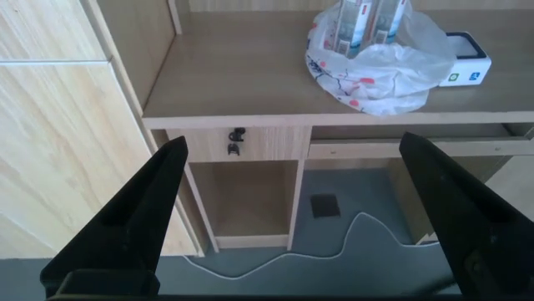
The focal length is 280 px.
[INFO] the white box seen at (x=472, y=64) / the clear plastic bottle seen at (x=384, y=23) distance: 7.4 inches
